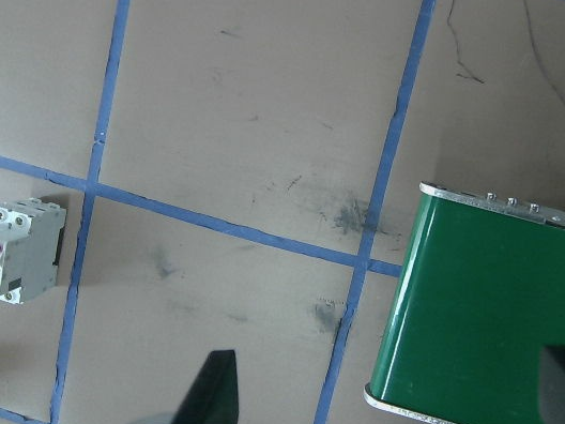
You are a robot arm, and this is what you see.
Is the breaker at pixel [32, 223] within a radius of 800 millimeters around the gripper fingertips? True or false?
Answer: true
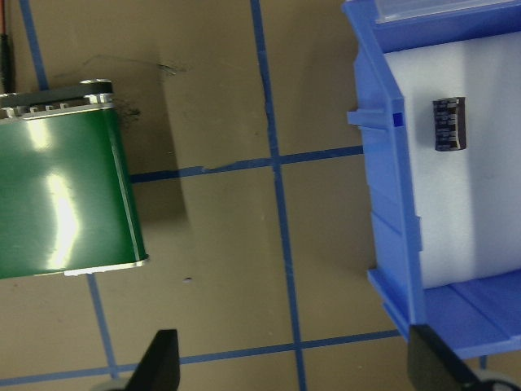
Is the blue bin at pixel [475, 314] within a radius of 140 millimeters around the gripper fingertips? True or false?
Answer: false
